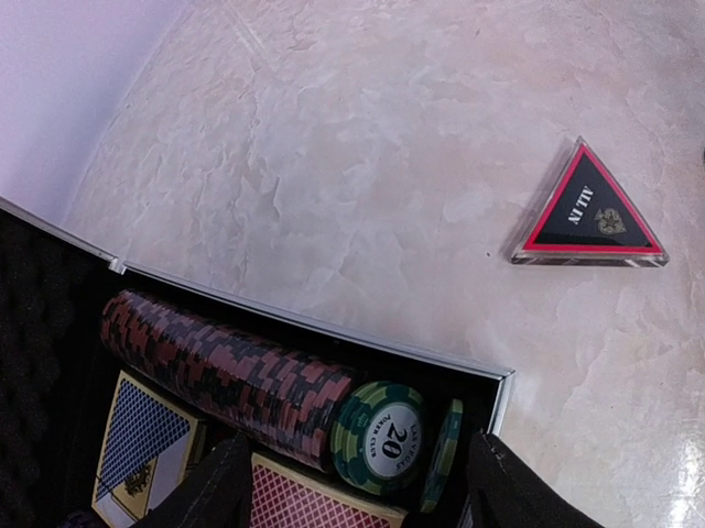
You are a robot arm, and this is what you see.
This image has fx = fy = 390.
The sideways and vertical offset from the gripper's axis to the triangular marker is 9.4 centimeters to the right and 4.1 centimeters up.
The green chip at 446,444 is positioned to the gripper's right.
